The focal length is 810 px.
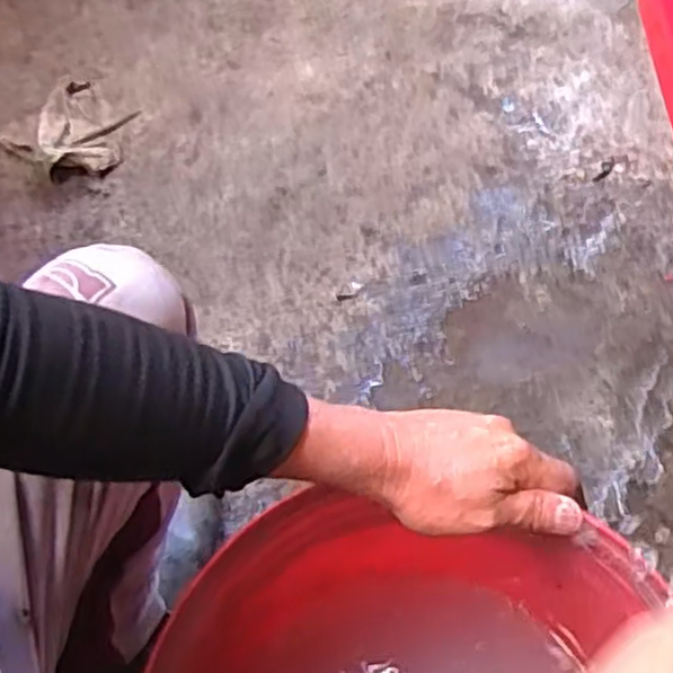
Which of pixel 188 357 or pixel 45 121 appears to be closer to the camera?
pixel 188 357

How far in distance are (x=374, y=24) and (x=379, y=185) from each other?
1.050ft

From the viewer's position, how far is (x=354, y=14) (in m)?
1.213

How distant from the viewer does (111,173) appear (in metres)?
1.077

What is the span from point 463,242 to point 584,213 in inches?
6.34

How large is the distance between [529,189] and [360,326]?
29.2cm

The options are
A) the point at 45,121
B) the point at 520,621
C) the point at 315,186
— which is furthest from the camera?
the point at 45,121

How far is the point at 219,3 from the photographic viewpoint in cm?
124.0

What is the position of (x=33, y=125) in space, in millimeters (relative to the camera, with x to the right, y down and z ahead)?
(-428, -298, 1150)

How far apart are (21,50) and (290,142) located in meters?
0.458

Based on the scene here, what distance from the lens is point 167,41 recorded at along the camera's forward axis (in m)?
1.216

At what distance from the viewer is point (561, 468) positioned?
46.8cm

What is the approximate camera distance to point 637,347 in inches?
36.02

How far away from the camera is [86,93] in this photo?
1161 mm

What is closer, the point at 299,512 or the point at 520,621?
the point at 299,512

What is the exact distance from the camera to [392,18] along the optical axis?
3.955 ft

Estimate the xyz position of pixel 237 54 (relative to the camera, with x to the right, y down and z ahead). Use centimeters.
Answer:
(-14.6, -41.4, 117.9)

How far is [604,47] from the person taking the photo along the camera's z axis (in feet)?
3.730

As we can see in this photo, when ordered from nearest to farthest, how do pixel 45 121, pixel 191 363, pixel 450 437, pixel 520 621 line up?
1. pixel 191 363
2. pixel 450 437
3. pixel 520 621
4. pixel 45 121

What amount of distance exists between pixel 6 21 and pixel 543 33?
2.705ft

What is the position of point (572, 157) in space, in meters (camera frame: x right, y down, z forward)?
(0.307, -0.233, 1.037)

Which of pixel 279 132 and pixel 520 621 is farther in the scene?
pixel 279 132

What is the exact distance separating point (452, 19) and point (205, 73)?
0.378 m
